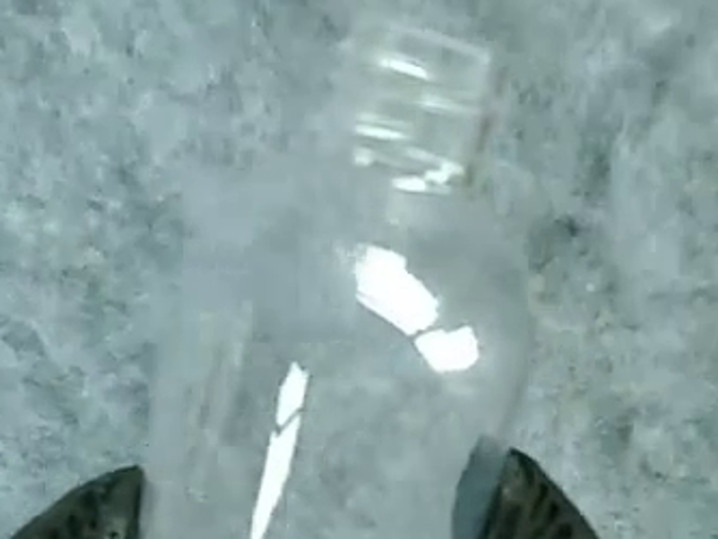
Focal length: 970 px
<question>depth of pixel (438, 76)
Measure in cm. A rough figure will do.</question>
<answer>I'd say 16 cm.</answer>
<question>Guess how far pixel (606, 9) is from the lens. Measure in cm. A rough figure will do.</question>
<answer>Its depth is about 16 cm.</answer>
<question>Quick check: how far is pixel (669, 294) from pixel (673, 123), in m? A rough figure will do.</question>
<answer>Looks like 0.03 m.</answer>
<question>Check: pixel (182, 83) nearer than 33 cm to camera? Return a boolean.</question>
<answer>true</answer>
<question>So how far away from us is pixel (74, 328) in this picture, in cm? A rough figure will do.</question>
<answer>Estimated at 16 cm.</answer>
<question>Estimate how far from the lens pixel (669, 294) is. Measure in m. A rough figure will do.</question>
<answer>Somewhere near 0.17 m.</answer>
